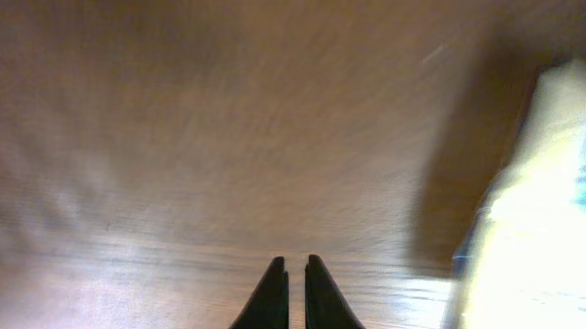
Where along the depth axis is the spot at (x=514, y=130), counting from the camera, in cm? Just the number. 13.0
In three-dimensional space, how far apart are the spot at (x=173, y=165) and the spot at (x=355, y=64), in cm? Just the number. 9.6
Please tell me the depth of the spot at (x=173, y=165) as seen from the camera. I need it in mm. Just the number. 154
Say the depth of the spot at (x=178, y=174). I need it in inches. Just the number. 6.1
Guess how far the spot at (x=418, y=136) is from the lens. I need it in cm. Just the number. 13.6
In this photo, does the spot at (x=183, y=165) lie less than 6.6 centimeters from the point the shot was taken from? no
